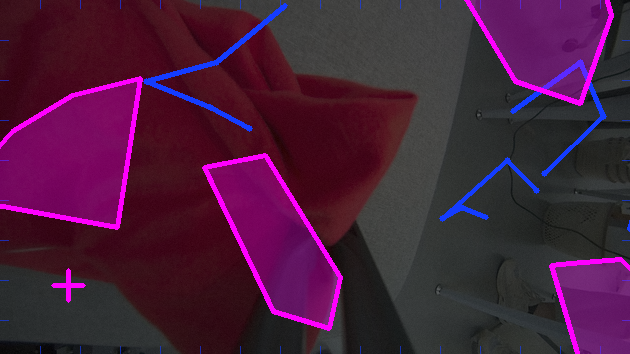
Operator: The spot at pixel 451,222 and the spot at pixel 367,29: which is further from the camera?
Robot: the spot at pixel 451,222
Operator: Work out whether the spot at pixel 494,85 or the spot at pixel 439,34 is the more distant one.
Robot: the spot at pixel 494,85
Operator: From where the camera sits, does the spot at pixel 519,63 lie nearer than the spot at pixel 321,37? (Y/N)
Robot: N
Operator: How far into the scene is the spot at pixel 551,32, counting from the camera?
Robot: around 1.268 meters
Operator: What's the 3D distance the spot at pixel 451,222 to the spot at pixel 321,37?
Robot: around 1.051 meters
